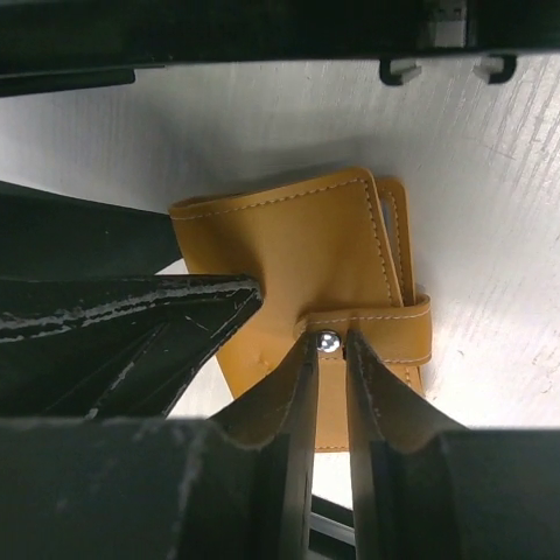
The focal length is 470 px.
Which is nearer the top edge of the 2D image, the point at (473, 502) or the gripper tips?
the gripper tips

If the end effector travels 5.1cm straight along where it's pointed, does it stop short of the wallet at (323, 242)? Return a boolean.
false

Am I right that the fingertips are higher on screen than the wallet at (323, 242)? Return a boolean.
false

